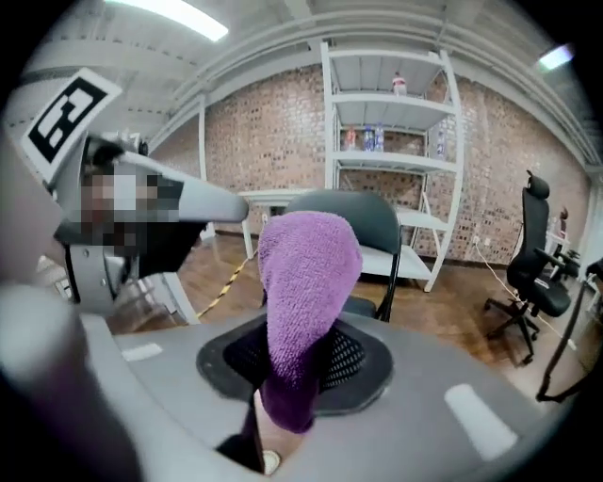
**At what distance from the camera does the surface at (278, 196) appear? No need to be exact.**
About 120 cm from the camera.

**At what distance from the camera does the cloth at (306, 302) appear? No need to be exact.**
About 7 cm from the camera.

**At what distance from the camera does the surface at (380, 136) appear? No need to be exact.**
About 78 cm from the camera.

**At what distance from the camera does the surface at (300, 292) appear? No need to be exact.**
About 7 cm from the camera.

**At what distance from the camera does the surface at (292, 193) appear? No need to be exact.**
About 113 cm from the camera.

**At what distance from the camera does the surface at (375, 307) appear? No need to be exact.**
About 47 cm from the camera.

